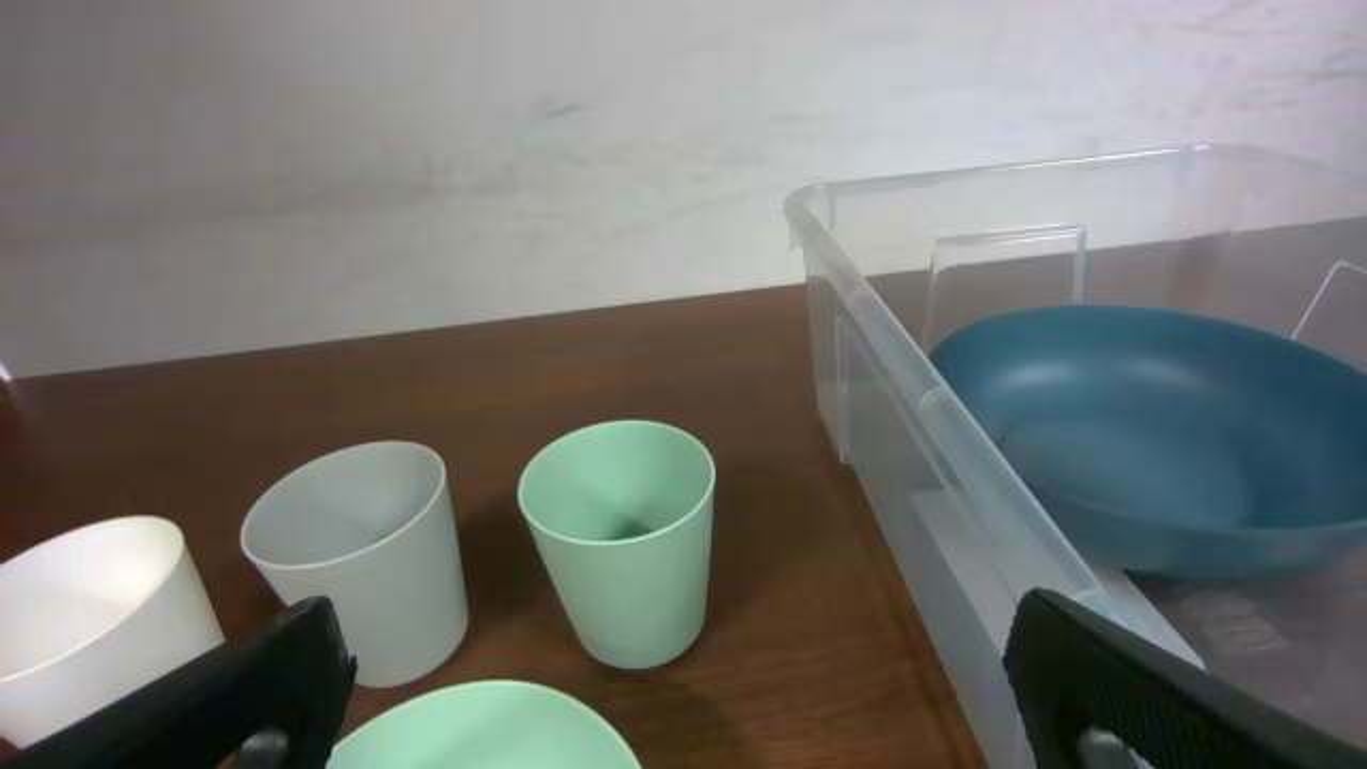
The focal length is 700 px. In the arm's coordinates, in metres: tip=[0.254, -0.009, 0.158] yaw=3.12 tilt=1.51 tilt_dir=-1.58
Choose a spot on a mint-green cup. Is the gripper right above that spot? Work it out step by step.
Mint-green cup: pixel (620, 481)
Spot straight below the gripper: below the picture
Offset right in the picture: about -0.040 m
Offset up in the picture: about 0.186 m
Picture right, in the arm's axes = (cos(yaw), sin(yaw)) = (cos(3.12), sin(3.12)) = (-1.000, 0.022)
Picture up, in the arm's axes = (-sin(yaw), cos(yaw)) = (-0.022, -1.000)
Move = offset right * picture right + offset up * picture up = -0.040 * (-1.000, 0.022) + 0.186 * (-0.022, -1.000) = (0.036, -0.187) m
Target = tip + move = (0.254, -0.009) + (0.036, -0.187) = (0.290, -0.196) m
Length of the move = sqrt(0.036^2 + (-0.187)^2) = 0.190 m
Lined up (within 0.02 m)? 0.190 >= 0.02, so no
